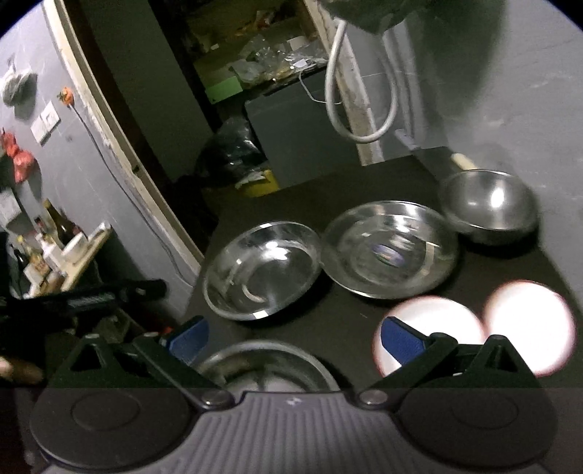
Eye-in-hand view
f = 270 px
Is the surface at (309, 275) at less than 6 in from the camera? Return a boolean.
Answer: False
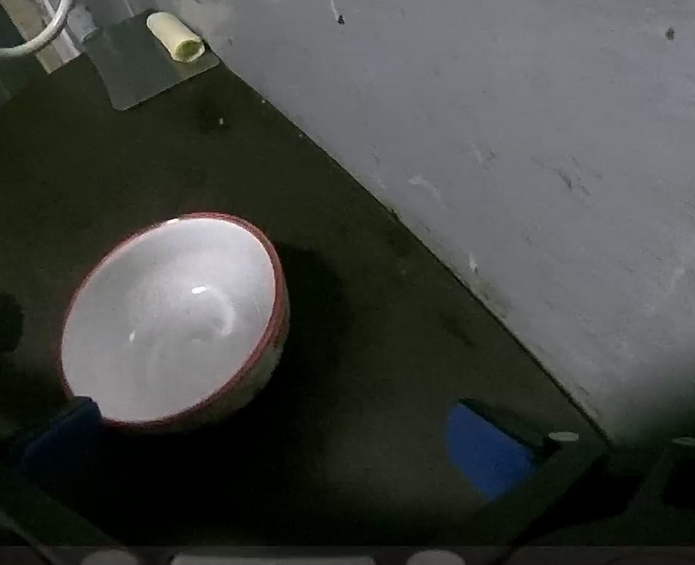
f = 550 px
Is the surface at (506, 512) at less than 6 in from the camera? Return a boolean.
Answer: True
